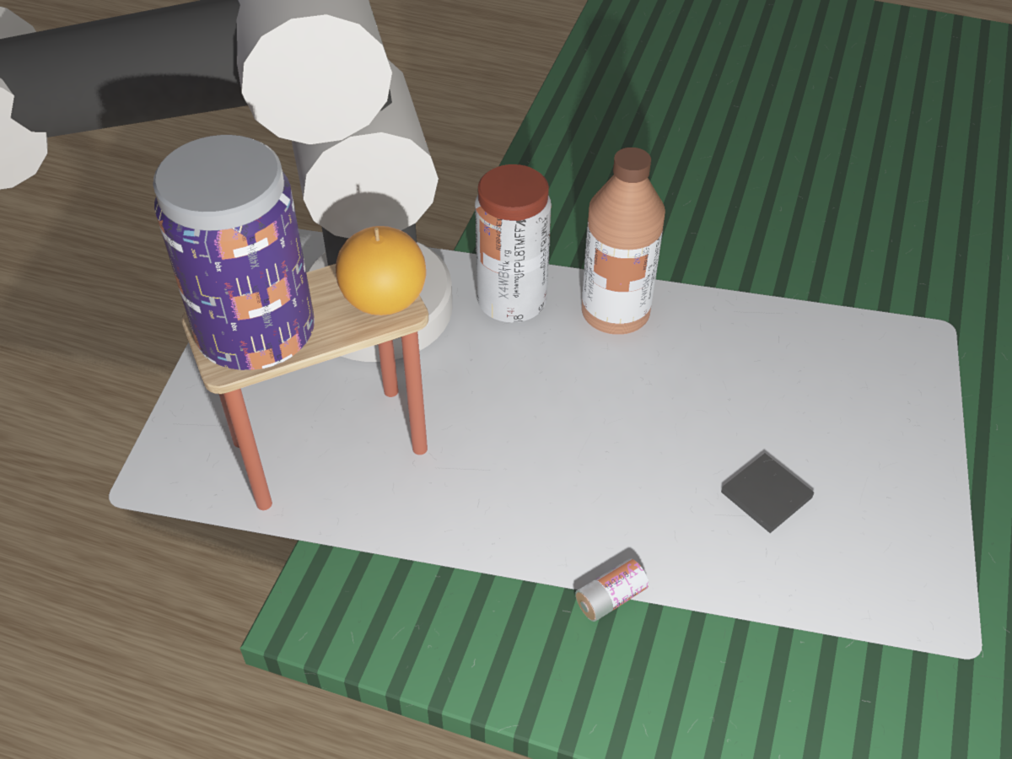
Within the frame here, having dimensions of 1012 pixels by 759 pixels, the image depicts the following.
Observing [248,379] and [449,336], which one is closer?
[248,379]

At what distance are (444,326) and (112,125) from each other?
32.8 cm

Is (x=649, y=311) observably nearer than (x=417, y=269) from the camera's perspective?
No

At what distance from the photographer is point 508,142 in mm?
2307

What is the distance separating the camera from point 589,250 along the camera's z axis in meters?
0.976

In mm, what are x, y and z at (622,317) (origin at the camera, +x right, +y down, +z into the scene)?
(106, -56, 1009)

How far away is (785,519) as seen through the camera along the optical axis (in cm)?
89.3

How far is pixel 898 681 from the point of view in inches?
31.70

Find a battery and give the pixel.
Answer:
[611,589]

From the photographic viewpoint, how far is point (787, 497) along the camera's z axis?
0.900 meters

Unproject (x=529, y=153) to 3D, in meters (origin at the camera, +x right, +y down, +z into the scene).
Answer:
(0.025, -0.243, 1.198)

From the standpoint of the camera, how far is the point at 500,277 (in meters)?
0.986

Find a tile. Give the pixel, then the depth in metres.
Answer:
(767, 492), 0.902 metres

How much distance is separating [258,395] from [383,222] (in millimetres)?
202

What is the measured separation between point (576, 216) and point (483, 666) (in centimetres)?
50.1

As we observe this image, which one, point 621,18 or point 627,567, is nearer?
point 627,567

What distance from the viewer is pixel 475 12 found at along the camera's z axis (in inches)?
103.36

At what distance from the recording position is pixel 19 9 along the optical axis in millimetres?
2626

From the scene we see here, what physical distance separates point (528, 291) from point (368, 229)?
23.8 cm
